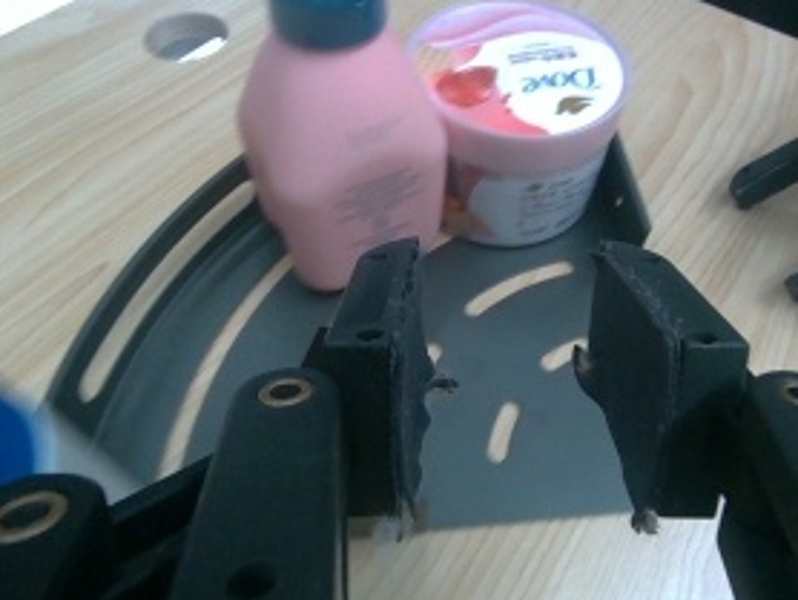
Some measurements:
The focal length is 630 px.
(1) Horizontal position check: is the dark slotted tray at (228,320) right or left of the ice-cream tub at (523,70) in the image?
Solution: left
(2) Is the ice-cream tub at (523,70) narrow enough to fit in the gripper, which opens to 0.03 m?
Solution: no
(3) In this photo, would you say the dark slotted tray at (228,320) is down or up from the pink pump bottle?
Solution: down
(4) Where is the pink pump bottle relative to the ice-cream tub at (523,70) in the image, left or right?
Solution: left
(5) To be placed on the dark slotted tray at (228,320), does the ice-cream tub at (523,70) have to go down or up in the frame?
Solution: down
